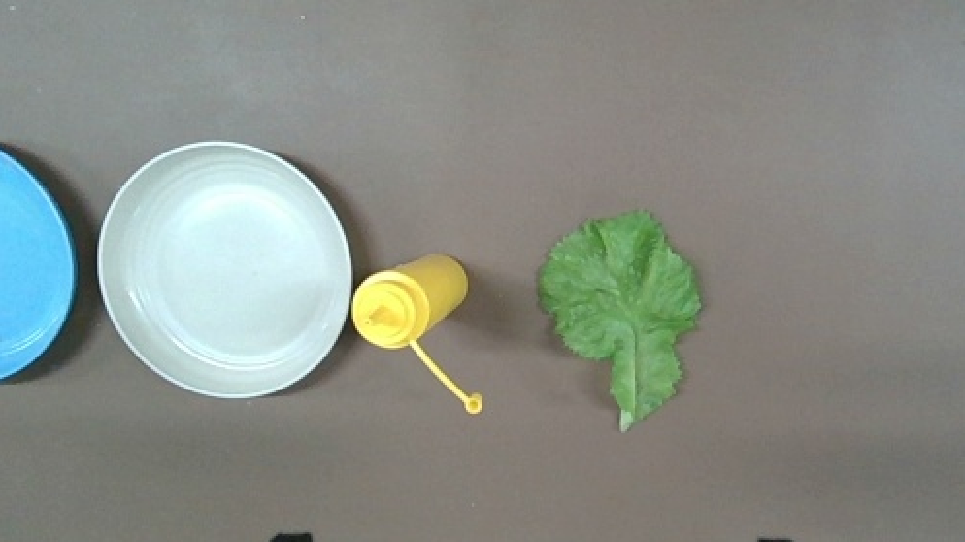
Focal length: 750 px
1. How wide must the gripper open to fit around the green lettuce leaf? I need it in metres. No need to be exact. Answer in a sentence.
The width of the green lettuce leaf is 0.11 m.
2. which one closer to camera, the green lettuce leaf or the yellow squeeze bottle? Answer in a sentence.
Of the green lettuce leaf and the yellow squeeze bottle, the lower depth value goes to the yellow squeeze bottle.
